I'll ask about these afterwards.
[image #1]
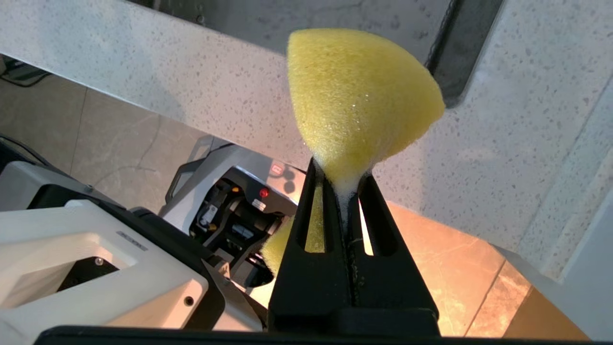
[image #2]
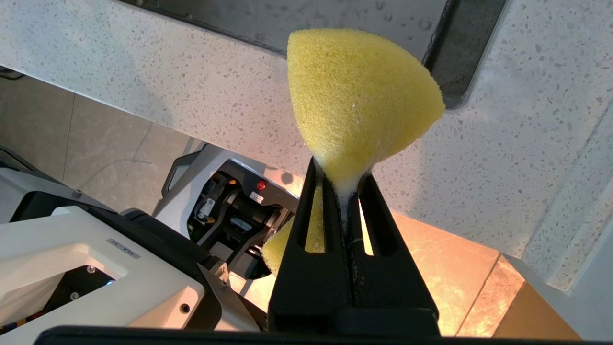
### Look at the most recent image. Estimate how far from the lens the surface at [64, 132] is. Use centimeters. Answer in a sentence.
The surface at [64, 132] sits 140.5cm from the camera.

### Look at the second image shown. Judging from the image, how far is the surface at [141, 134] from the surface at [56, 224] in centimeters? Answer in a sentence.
A straight line from the surface at [141, 134] to the surface at [56, 224] would be 113.1cm long.

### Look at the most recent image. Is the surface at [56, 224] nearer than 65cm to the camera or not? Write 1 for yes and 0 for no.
1

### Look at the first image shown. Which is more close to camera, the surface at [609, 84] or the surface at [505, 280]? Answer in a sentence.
From the camera's viewpoint, the closer of the surface at [609, 84] and the surface at [505, 280] is the surface at [609, 84].

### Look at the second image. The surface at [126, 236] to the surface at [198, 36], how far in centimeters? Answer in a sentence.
The estimated distance from the surface at [198, 36] to the surface at [126, 236] is 26.1cm.

